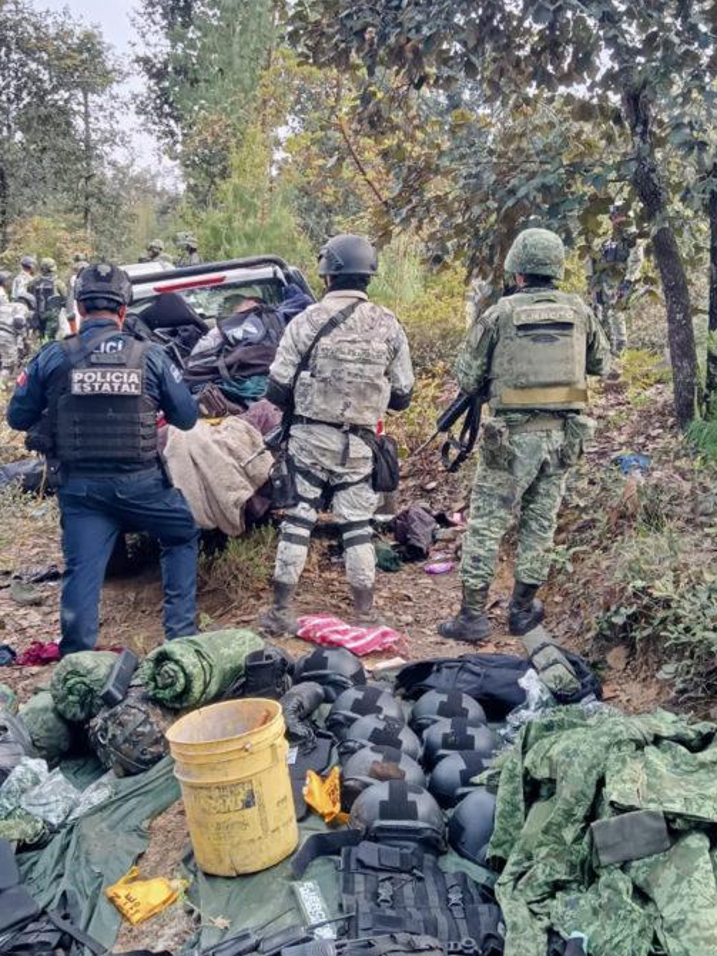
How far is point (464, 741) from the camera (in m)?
3.848
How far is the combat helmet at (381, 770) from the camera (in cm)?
354.1
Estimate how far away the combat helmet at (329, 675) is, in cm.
435.2
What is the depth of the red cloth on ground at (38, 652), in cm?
534.4
